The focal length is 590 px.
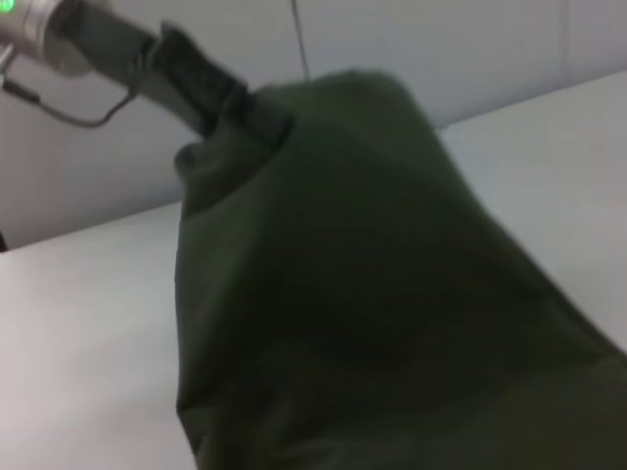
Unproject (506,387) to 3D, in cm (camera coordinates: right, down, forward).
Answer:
(10.1, 8.1, 32.2)

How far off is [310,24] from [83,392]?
50.4 centimetres

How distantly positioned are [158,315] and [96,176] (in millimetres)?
300

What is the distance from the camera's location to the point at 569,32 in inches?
33.03

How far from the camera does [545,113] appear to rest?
776mm

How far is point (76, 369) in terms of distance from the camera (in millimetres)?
429

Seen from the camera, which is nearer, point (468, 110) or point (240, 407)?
point (240, 407)

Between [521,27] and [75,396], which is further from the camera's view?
[521,27]

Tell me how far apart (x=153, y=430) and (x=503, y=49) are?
0.688 m

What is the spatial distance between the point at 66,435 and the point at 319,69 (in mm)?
526

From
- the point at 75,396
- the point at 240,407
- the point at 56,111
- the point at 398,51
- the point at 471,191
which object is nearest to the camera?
the point at 240,407

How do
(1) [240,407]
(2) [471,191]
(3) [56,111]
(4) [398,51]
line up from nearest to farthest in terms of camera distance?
(1) [240,407], (2) [471,191], (3) [56,111], (4) [398,51]

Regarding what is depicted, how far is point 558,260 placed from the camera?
17.12 inches

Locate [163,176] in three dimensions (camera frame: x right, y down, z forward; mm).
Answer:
(-193, -75, 735)

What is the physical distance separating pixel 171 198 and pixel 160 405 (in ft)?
1.362

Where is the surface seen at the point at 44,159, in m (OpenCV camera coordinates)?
(-0.312, -0.089, 0.682)

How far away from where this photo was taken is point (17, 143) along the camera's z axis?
26.24 inches

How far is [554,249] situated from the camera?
0.451 meters

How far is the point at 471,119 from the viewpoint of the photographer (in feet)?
2.655

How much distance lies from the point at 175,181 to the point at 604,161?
0.484 metres

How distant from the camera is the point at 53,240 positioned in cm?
67.3

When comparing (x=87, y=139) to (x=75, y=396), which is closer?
(x=75, y=396)

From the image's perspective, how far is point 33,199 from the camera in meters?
0.693
